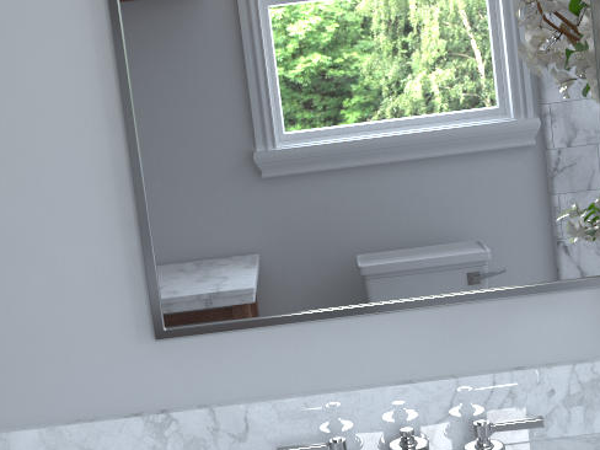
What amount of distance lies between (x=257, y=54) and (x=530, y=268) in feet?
1.64

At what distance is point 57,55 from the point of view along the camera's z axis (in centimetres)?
156

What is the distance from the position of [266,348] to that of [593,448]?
492 millimetres

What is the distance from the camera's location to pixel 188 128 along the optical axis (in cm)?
155

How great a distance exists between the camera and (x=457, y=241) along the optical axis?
1.58 m

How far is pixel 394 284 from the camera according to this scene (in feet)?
5.23

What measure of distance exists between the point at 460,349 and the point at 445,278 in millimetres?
120

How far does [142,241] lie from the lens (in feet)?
5.17

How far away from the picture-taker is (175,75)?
1.54m

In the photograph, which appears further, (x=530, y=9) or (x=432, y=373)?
(x=432, y=373)

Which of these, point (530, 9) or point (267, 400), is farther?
point (267, 400)

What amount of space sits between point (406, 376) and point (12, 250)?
0.61 m

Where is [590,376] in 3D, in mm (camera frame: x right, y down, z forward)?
(428, 223, 1626)

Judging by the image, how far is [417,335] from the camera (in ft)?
5.36

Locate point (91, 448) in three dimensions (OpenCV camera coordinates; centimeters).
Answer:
(-31, 33, 164)

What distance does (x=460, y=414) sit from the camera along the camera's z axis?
1.63 m

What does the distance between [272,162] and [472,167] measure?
288 mm

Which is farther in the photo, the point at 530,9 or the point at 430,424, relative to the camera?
the point at 430,424

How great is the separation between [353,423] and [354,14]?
600mm

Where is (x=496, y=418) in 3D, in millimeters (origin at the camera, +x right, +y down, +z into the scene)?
(290, 285, 1636)

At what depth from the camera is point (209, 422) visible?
1.63m
